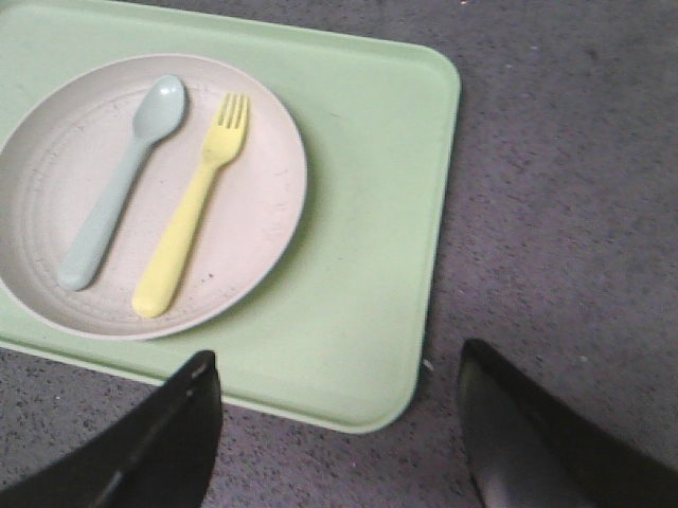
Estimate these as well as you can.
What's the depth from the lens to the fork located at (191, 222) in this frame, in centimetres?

32.9 centimetres

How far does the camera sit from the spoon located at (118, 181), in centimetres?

34.0 centimetres

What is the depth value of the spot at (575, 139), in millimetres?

356 millimetres

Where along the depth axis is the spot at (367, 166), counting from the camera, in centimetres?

35.1 centimetres

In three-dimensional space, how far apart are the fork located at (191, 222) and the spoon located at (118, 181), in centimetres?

5.8 centimetres

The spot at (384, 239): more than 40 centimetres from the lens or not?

no

